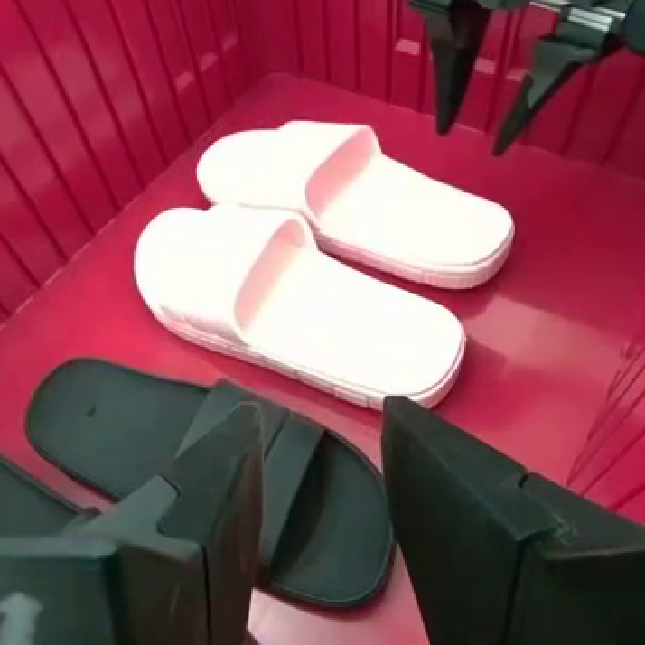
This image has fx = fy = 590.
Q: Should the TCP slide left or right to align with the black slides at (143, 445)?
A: Left
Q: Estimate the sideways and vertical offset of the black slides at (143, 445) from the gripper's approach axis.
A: 0.087 m left, then 0.128 m down
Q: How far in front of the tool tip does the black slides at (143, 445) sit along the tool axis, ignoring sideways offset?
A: 0.202 m
